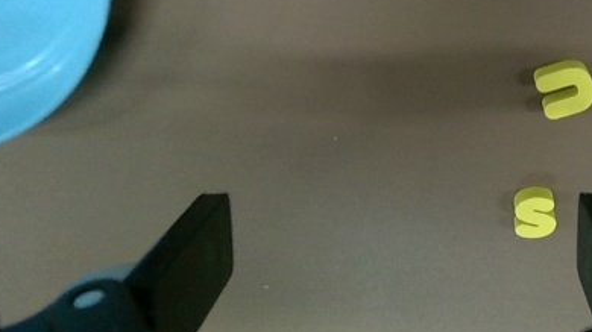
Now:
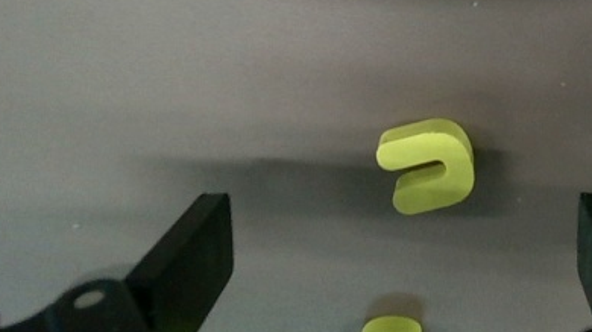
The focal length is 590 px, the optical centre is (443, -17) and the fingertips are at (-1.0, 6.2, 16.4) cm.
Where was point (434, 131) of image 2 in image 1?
[570, 67]
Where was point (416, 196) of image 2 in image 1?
[559, 107]
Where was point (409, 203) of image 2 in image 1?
[554, 112]
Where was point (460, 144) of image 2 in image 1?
[586, 73]
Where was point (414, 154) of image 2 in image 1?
[559, 82]
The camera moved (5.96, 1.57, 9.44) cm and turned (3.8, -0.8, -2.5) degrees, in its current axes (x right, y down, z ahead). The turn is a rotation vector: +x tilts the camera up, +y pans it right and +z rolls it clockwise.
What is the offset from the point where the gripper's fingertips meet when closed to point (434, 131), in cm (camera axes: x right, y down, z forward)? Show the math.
Match in image 1: (570, 67)
Lens distortion: small
Corrected for the turn = (570, 67) rotated by (-3.8, 0.8, 2.5) degrees = (576, 113)
Parallax in x = 576 - 434 = 142 px
Pixels from centre = 576 - 443 = 133 px
Depth = (focal length · move right - pixels from centre · move ahead) / parallax = (590 · 5.96 - 133 · 9.44) / 142 = (3516.4 - 1255.52) / 142 = 2260.88 / 142 = 15.9 cm
Right of the camera = (x - centre x) · depth / focal length = (434 - 443) · 15.9 / 590 = -0.2 cm
Down from the camera = (y - centre y) · depth / focal length = (131 - (-17)) · 15.9 / 590 = 4.0 cm
From the fingertips = (right, down, depth) - fingertips = (-0.2, 4.0, 15.9) - (-1.0, 6.2, 16.4) = (0.8, -2.2, -0.5) cm
Would closing now pinch that exact spot? no
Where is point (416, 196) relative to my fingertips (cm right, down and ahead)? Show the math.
Match in image 1: (559, 107)
Lens distortion: small
Corrected for the turn = (559, 107) rotated by (-3.8, 0.8, 2.5) degrees = (563, 154)
Parallax in x = 563 - 416 = 147 px
Pixels from centre = 563 - 443 = 120 px
Depth = (focal length · move right - pixels from centre · move ahead) / parallax = (590 · 5.96 - 120 · 9.44) / 147 = (3516.4 - 1132.8) / 147 = 2383.6 / 147 = 16.2 cm
Right of the camera = (x - centre x) · depth / focal length = (416 - 443) · 16.2 / 590 = -0.7 cm
Down from the camera = (y - centre y) · depth / focal length = (196 - (-17)) · 16.2 / 590 = 5.8 cm
From the fingertips = (right, down, depth) - fingertips = (-0.7, 5.8, 16.2) - (-1.0, 6.2, 16.4) = (0.3, -0.4, -0.2) cm
Would closing now pinch that exact spot? yes
